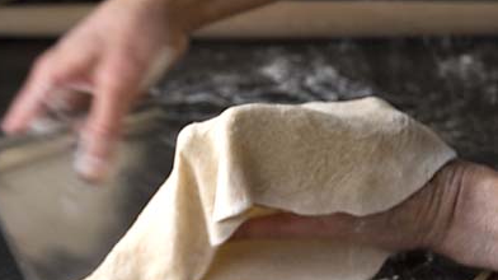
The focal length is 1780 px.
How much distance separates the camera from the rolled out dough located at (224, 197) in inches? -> The rolled out dough located at (224, 197) lies at roughly 38.1 in from the camera.
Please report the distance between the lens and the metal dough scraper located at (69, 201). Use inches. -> The distance between the lens and the metal dough scraper located at (69, 201) is 42.6 in.
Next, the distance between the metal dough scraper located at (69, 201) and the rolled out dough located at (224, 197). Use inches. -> In the real scene, the metal dough scraper located at (69, 201) and the rolled out dough located at (224, 197) are separated by 5.8 in, point to point.
